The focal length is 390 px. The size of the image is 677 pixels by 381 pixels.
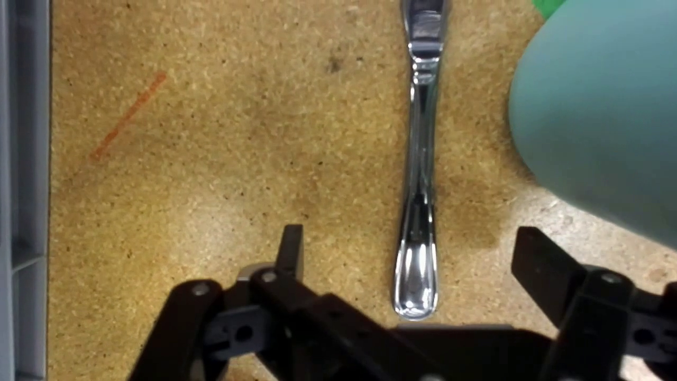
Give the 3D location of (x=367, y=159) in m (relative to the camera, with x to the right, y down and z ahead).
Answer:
(0.013, -0.014, 0.171)

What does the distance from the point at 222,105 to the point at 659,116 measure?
0.485ft

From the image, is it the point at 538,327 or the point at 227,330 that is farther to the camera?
the point at 538,327

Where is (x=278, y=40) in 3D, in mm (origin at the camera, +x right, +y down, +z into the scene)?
(-25, -63, 161)

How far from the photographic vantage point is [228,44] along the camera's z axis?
0.534 ft

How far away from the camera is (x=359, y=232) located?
0.18 meters

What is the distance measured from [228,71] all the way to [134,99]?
45mm

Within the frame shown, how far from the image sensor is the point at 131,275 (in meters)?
0.19

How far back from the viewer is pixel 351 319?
0.295 feet

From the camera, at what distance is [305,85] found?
165 millimetres

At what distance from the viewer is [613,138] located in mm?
93

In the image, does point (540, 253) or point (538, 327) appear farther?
point (538, 327)

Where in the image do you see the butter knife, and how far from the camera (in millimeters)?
(422, 159), 163 millimeters

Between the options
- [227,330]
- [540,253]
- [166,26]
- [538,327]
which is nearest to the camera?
[227,330]

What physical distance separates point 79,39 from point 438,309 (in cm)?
20.0

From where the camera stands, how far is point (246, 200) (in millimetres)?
178

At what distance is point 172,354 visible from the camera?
84 mm

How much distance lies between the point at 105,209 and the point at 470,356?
17.2 centimetres
